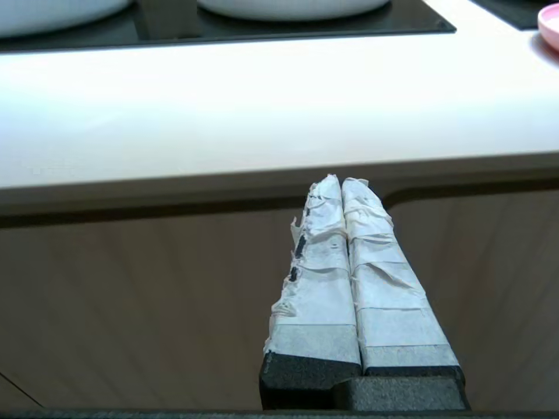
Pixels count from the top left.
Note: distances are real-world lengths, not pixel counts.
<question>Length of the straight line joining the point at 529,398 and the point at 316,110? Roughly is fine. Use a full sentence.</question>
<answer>The estimated distance from the point at 316,110 to the point at 529,398 is 632 millimeters.</answer>
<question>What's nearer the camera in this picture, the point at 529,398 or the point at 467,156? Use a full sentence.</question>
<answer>Comparing the point at 529,398 with the point at 467,156, the nearer to the camera is the point at 467,156.</answer>
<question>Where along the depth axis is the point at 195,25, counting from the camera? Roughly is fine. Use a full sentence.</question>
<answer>From the lens, the point at 195,25 is about 521 millimeters away.</answer>
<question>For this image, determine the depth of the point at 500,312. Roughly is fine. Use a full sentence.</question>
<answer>Relative to the camera, the point at 500,312 sits at a depth of 404 millimeters.</answer>
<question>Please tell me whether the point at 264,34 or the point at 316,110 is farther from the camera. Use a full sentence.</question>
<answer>Out of the point at 264,34 and the point at 316,110, the one further from the camera is the point at 264,34.</answer>
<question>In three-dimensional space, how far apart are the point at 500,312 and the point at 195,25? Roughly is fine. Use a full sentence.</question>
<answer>The point at 195,25 lies at a distance from the point at 500,312 of about 525 millimeters.</answer>
